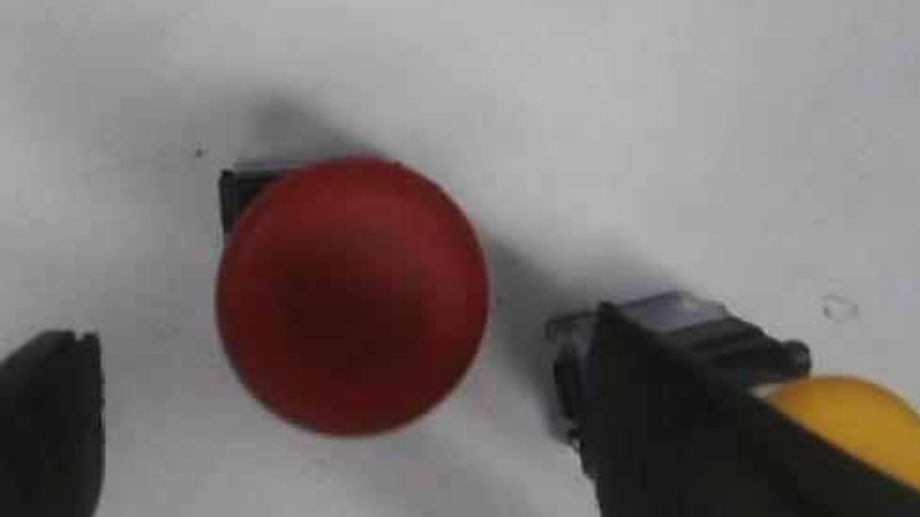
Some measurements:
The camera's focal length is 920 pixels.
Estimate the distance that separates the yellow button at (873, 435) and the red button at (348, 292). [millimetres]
about 82 mm
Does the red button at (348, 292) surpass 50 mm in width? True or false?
false
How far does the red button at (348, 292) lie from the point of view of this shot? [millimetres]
about 127 mm
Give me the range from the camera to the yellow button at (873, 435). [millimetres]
about 138 mm
